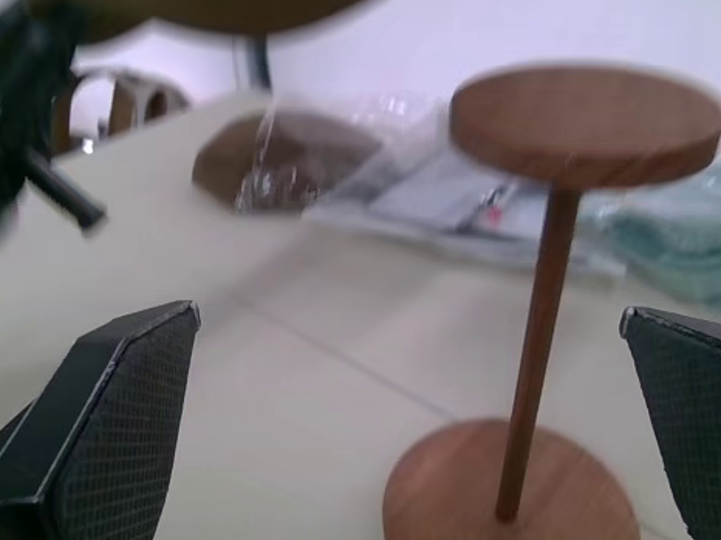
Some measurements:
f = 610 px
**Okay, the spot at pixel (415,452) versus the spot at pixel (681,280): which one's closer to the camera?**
The spot at pixel (415,452)

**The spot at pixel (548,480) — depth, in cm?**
37 centimetres

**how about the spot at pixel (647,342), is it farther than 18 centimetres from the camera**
Nope

